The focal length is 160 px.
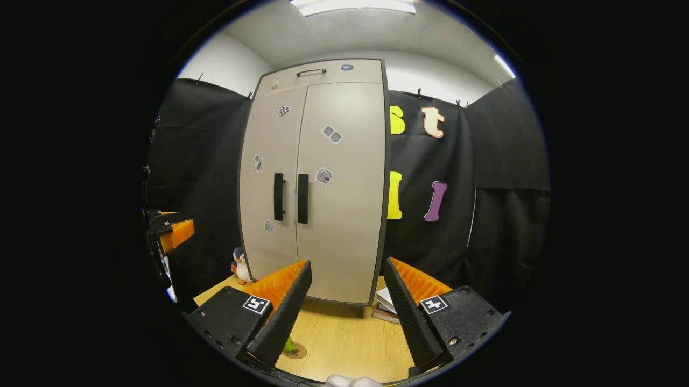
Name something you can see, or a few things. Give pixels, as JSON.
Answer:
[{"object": "coaster", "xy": [299, 353]}, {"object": "worktop", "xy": [344, 338]}]

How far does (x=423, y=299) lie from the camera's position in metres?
0.076

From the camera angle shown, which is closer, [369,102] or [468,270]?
[369,102]

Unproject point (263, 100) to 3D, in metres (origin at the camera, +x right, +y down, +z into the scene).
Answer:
(-0.325, -0.481, 0.433)

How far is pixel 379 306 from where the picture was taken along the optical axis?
0.505 m

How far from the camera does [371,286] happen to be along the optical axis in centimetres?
45.6

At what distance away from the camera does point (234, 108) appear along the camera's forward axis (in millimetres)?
781

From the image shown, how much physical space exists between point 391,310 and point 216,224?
47.46 inches

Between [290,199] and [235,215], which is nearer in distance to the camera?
[290,199]

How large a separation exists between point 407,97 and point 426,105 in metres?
0.150

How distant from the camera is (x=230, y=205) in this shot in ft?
3.188

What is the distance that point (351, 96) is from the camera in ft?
1.264

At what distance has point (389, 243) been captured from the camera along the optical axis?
0.961 m

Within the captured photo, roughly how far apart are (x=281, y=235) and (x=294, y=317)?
42.8 centimetres

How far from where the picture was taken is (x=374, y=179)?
416 millimetres

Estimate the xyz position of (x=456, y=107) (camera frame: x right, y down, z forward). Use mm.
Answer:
(887, -893, 768)

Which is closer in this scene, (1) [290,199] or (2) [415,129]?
(1) [290,199]

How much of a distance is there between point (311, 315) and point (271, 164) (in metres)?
0.661
